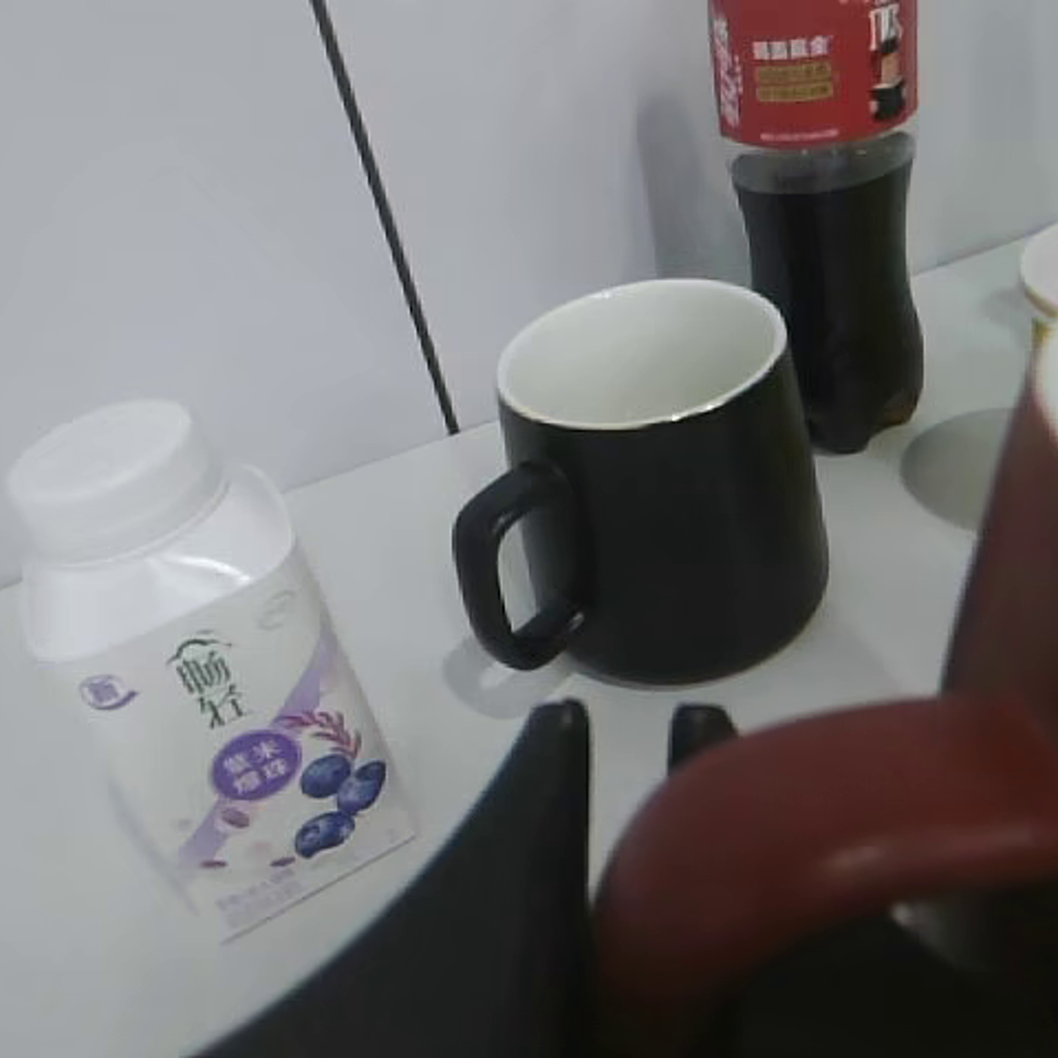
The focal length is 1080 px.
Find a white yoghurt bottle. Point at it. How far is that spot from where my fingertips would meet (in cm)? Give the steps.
Where the fingertips would meet: pixel (627, 810), depth ≈ 12.0 cm
White yoghurt bottle: pixel (177, 622), depth ≈ 22.1 cm
Ahead = object depth − fingertip depth = 22.1 − 12.0 = 10.1 cm
Right of the fingertips ≈ -8.9 cm
Down from the fingertips ≈ -0.9 cm
Straight-line distance = √(ahead² + right² + down²) = √(10.1² + (-8.9)² + (-0.9)²) = 13.5 cm
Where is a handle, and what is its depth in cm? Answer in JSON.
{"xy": [530, 486], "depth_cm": 27.1}
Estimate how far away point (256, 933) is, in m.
0.264
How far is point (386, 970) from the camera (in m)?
0.069
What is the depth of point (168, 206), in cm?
37.1
